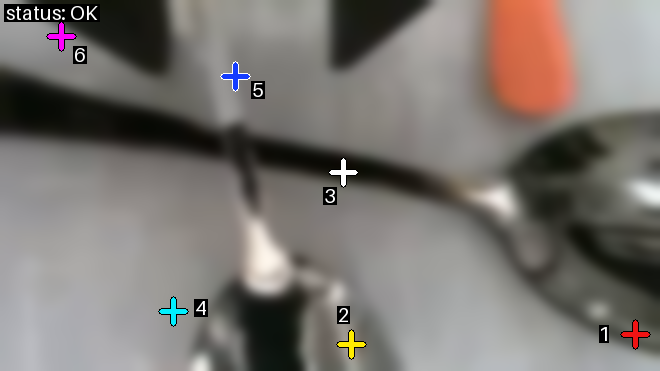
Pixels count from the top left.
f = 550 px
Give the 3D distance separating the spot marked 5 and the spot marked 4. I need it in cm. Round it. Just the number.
5
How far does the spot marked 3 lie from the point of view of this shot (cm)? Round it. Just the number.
11
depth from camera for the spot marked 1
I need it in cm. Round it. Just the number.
10
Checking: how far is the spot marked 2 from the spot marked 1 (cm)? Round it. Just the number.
5
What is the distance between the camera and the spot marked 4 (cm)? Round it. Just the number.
10
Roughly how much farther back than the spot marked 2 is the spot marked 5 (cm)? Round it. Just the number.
2
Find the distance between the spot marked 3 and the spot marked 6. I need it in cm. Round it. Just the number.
7
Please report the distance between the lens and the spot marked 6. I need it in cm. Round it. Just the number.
11
